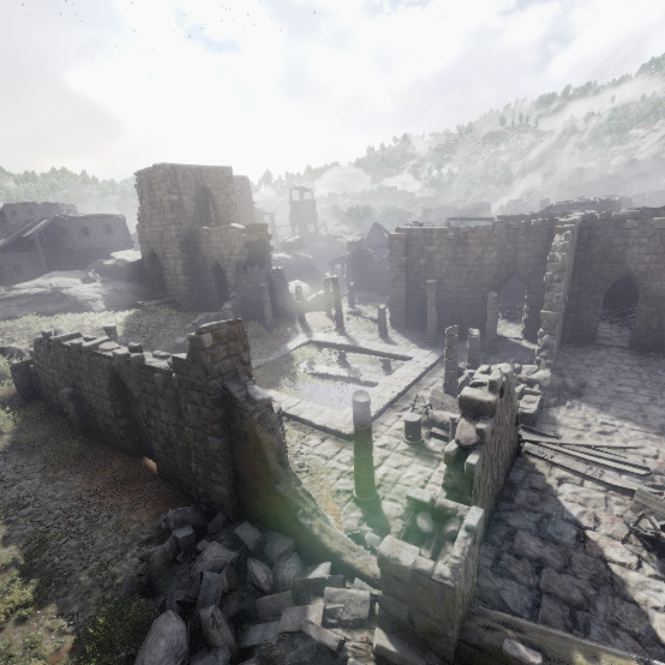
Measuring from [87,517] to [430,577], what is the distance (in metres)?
9.63

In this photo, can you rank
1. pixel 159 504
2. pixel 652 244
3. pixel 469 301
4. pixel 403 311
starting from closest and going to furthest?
1. pixel 159 504
2. pixel 652 244
3. pixel 469 301
4. pixel 403 311

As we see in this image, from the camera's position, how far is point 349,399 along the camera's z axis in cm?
1801

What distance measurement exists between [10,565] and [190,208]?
25.2 meters

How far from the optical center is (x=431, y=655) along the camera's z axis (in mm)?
6491

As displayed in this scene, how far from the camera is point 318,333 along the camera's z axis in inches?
1038

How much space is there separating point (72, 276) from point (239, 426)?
3205 centimetres

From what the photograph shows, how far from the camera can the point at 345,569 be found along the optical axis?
25.6ft

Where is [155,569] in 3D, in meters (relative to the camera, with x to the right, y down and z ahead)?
(-4.06, 5.45, 8.63)

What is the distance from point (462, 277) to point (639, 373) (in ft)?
34.0

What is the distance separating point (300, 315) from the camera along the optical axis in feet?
96.3

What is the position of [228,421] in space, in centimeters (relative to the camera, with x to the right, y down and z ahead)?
(-242, 209, 886)

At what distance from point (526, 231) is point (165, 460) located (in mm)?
21278

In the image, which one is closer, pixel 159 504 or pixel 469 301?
pixel 159 504

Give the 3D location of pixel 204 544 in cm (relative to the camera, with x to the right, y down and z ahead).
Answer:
(-292, 486, 863)

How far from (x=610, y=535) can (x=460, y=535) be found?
5.81 metres

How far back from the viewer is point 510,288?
3209 centimetres

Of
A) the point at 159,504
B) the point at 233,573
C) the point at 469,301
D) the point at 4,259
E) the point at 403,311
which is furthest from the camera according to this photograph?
the point at 4,259

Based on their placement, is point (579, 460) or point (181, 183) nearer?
point (579, 460)

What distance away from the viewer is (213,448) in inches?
354

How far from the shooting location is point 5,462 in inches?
513

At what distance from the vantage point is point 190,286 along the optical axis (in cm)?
2975

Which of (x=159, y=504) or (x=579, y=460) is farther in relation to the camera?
(x=579, y=460)
